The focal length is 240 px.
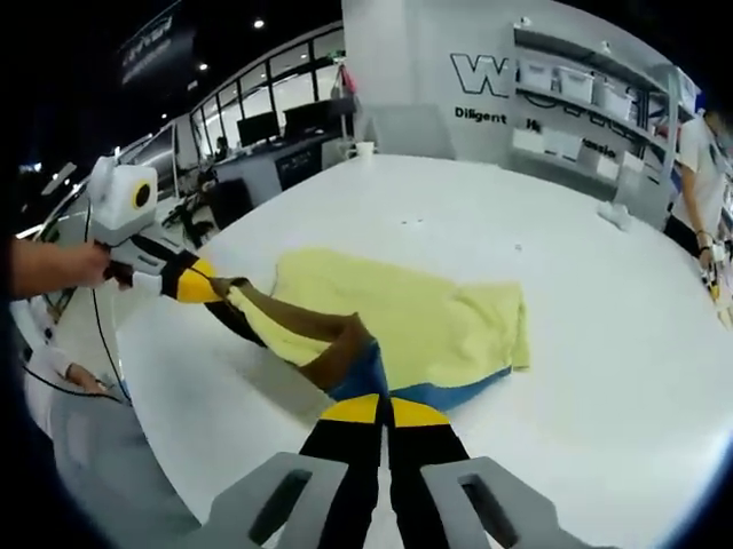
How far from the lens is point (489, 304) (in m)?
0.278

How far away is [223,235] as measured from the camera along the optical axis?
0.548 m

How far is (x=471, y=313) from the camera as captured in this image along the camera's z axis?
27.5 cm

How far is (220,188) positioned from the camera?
2058 mm

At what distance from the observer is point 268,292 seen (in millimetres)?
358

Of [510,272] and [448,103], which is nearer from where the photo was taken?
[510,272]

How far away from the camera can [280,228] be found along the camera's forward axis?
51.9 centimetres

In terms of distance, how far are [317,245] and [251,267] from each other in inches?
5.41

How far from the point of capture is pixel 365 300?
304 millimetres

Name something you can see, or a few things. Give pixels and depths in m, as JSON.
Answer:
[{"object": "blue strip", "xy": [464, 394], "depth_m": 0.213}, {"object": "garment", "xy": [424, 315], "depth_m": 0.281}]

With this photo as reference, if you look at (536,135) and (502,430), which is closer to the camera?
(502,430)

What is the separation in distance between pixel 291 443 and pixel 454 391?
0.554 ft

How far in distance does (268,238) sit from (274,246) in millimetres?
48

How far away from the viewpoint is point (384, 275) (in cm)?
33.6

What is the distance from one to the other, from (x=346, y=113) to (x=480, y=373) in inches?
102.99

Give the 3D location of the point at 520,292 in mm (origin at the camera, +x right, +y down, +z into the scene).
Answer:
(200, 7, 304)

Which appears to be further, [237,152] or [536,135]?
[237,152]

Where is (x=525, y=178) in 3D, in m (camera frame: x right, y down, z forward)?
(0.532, -0.396, 0.710)
